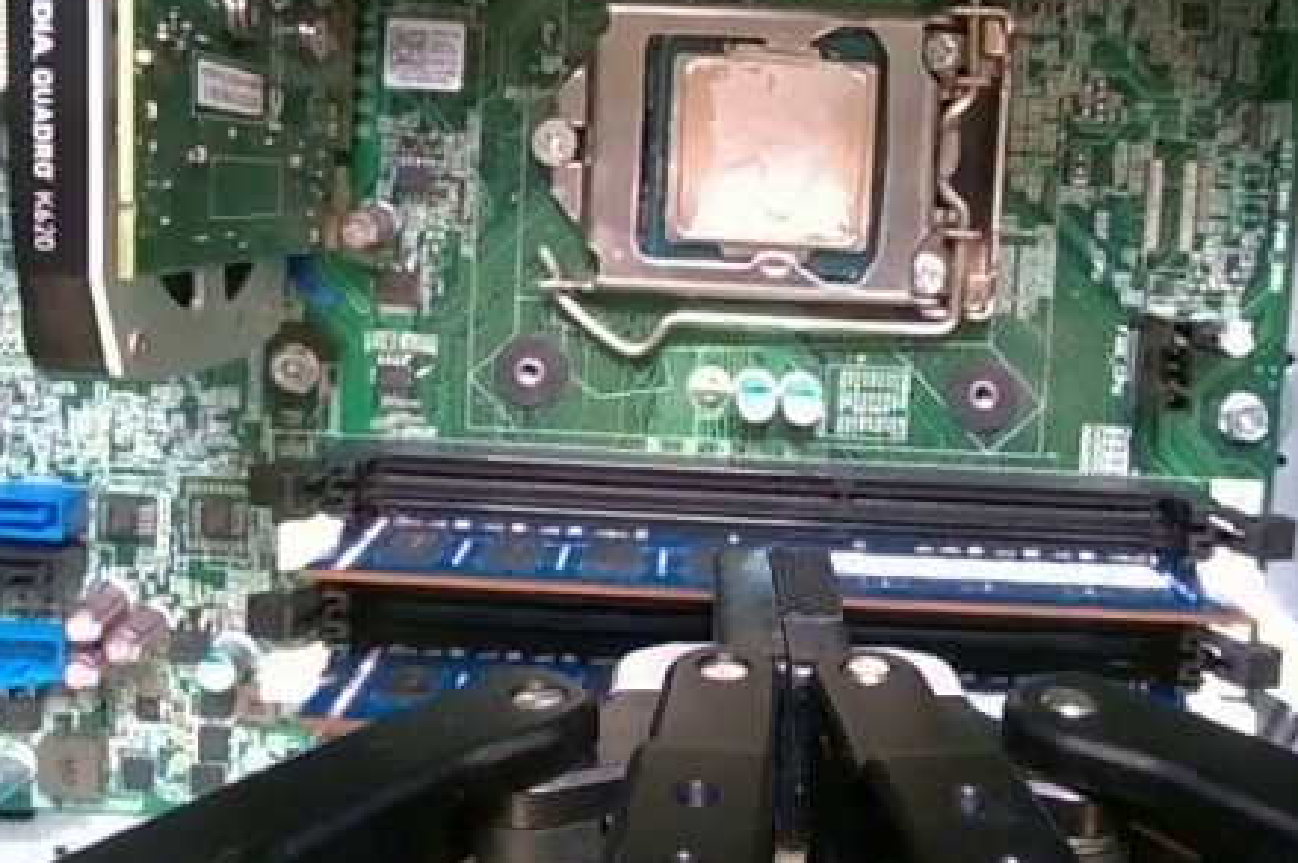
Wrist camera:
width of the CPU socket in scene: 5 centimetres
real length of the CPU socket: 7 centimetres
